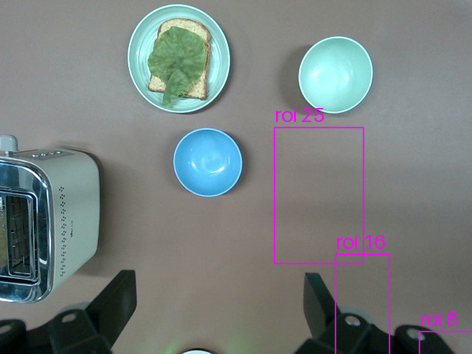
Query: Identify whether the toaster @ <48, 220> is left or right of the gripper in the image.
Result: left
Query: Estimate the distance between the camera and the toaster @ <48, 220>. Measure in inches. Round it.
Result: 18
